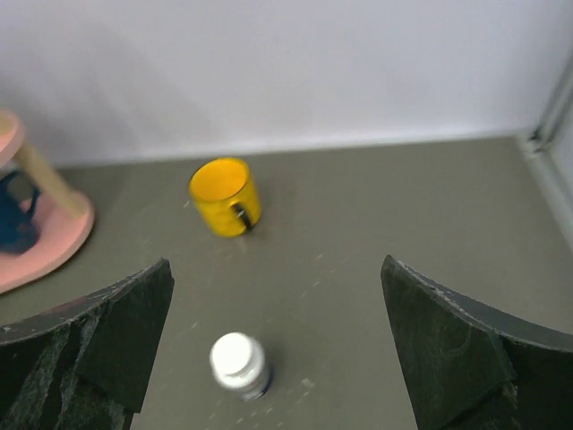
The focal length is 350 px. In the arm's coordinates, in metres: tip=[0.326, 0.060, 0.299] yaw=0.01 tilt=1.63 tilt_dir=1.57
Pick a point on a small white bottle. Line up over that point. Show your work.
Small white bottle: at (242, 371)
Where the gripper would land: (325, 428)
Offset right in the image ≈ -0.070 m
Offset up in the image ≈ 0.033 m
Image right, in the arm's axes = (cos(yaw), sin(yaw)) = (cos(0.01), sin(0.01)) = (1.000, 0.010)
Image up, in the arm's axes = (-sin(yaw), cos(yaw)) = (-0.010, 1.000)
Move = offset right * image right + offset up * image up = -0.070 * (1.000, 0.010) + 0.033 * (-0.010, 1.000) = (-0.070, 0.032) m
New position = tip + move = (0.326, 0.060) + (-0.070, 0.032) = (0.256, 0.092) m
Distance to move = sqrt((-0.070)^2 + 0.032^2) = 0.077 m
Lined up to begin with (within 0.02 m)? 0.077 >= 0.02, so no
